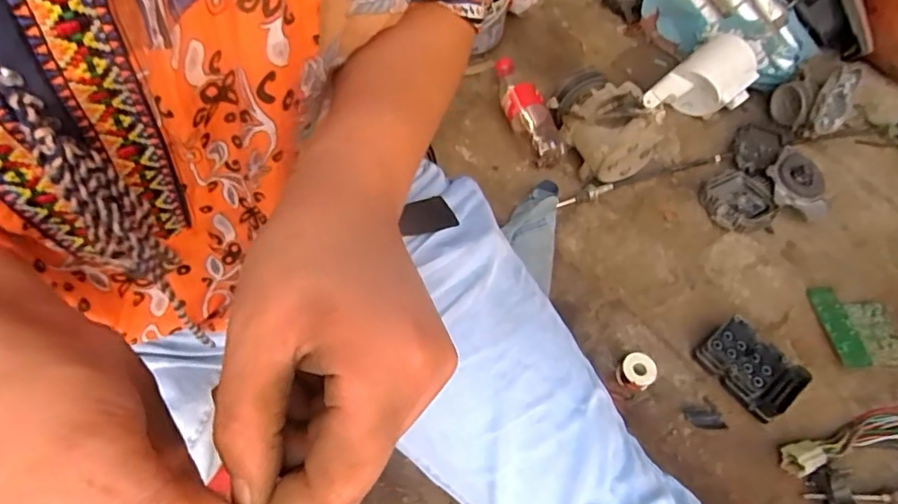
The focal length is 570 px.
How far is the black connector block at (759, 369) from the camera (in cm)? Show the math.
Edges: (714, 329), (792, 404)
Actual span ≈ 14.1 cm
Span in the image = sqrt((792 - 714)^2 + (404 - 329)^2) = 108 px
Depth = focal length * actual span / span in the image = 570 * 14.1 / 108 = 74.4 cm
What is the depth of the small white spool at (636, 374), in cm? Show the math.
Edges: (615, 371), (658, 371)
Actual span ≈ 5.5 cm
Span in the image = 658 - 615 = 43 px
Depth = focal length * actual span / span in the image = 570 * 5.5 / 43 = 72.9 cm
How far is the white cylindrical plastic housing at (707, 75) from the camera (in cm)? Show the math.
Edges: (647, 108), (736, 35)
Actual span ≈ 19.9 cm
Span in the image = sqrt((736 - 647)^2 + (108 - 35)^2) = 115 px
Depth = focal length * actual span / span in the image = 570 * 19.9 / 115 = 98.6 cm
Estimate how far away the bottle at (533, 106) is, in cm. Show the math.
Edges: (500, 59), (553, 166)
Actual span ≈ 20.2 cm
Span in the image = sqrt((553 - 500)^2 + (166 - 59)^2) = 119 px
Depth = focal length * actual span / span in the image = 570 * 20.2 / 119 = 96.8 cm
